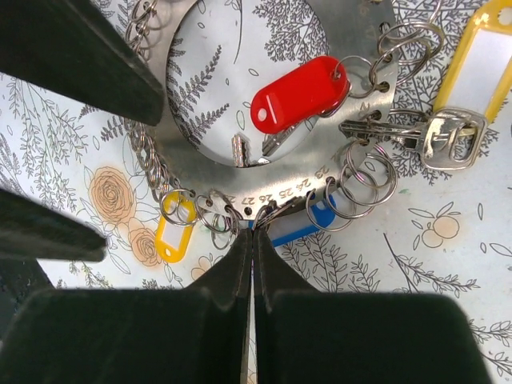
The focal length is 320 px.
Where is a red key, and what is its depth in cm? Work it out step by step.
Location: (300, 92)
Endpoints: (250, 114), (346, 75)
Size in the image = √((346 - 250)² + (114 - 75)²) = 104 px
Actual size ≈ 4.7 cm
Depth = focal length · actual size / size in the image = 320 · 4.7 / 104 = 14.5 cm
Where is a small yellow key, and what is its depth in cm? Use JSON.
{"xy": [174, 238], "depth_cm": 19.4}
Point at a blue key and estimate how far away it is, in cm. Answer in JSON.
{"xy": [308, 226], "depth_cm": 15.5}
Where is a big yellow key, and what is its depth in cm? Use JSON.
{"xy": [480, 49], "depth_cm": 11.6}
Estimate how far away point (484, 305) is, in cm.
13.4
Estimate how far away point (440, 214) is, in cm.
13.3
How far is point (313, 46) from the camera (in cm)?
13.9
